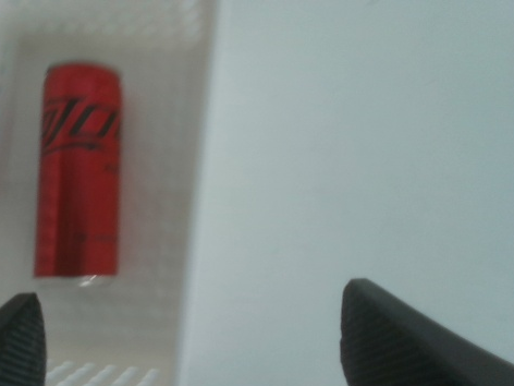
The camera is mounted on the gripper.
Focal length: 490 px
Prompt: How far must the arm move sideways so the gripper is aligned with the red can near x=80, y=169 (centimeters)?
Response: left: 7

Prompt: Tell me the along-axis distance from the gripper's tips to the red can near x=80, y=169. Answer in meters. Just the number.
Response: 0.19

